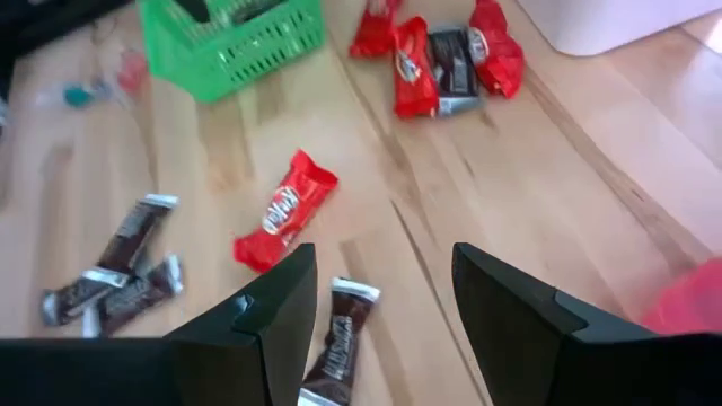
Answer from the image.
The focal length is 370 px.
Distance, please: fingertips to the dark bar @ (336, 337).
[A] 207 millimetres
[B] 118 millimetres
B
